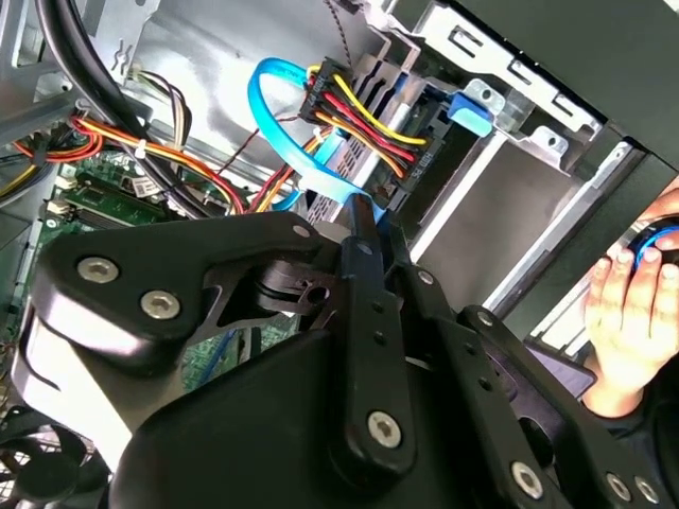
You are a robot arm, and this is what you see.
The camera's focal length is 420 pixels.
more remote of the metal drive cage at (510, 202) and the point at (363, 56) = point at (363, 56)
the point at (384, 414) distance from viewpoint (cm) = 6.7
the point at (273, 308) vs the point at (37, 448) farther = point at (37, 448)
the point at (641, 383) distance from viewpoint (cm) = 45.5
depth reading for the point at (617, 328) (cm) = 39.2
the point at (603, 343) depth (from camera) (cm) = 42.1
